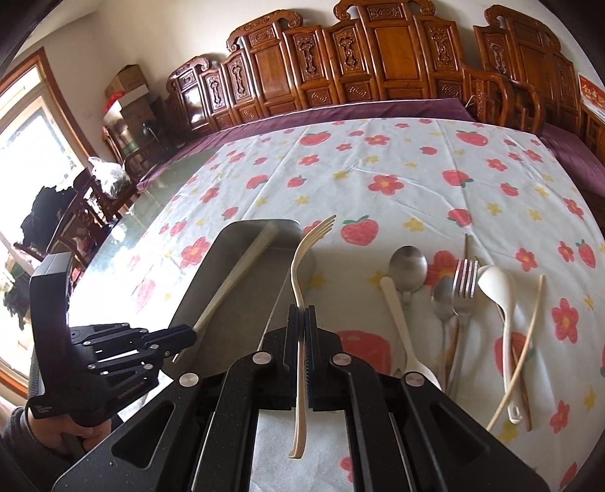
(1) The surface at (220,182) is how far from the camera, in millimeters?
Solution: 528 millimeters
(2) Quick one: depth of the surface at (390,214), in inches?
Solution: 11.7 inches
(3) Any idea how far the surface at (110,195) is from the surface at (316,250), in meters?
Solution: 1.824 meters
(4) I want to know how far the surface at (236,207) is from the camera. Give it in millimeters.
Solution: 427 millimeters
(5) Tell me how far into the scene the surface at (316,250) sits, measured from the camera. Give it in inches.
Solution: 11.8 inches
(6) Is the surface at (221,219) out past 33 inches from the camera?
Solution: No
